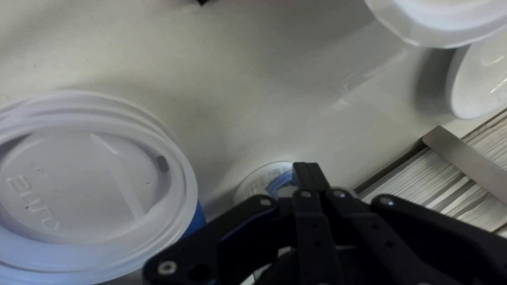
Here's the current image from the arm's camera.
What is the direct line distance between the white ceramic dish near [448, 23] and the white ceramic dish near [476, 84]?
6.2 in.
